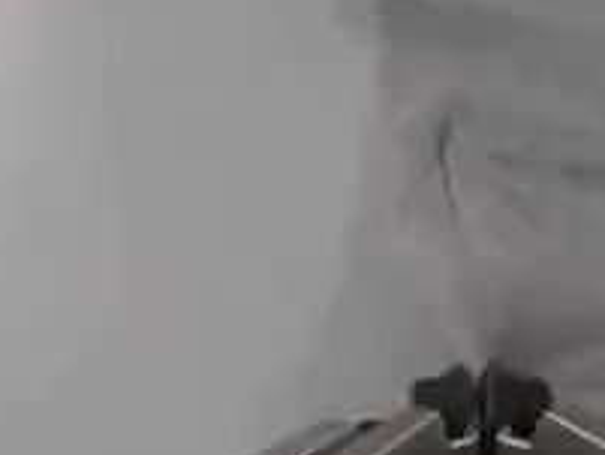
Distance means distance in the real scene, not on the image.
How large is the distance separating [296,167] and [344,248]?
1.53 inches

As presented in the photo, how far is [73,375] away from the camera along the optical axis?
0.249 meters

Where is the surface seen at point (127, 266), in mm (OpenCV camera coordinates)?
(-46, 10, 277)

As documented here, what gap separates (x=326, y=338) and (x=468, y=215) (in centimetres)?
6.2

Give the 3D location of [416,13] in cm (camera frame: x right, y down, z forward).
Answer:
(4.6, -8.5, 39.0)

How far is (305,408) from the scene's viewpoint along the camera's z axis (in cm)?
24.6

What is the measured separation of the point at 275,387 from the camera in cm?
25.0

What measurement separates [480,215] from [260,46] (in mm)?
119

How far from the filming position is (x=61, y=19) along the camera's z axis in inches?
14.52

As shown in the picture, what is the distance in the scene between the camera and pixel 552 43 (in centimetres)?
38.2

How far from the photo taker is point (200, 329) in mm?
262

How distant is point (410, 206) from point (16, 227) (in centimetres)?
11.3

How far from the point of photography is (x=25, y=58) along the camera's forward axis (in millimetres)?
347

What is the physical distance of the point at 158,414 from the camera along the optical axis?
0.795ft

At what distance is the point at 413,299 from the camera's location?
27.5 cm

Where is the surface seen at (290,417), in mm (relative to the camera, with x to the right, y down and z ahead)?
(-2, 45, 244)

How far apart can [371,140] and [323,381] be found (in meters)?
0.104
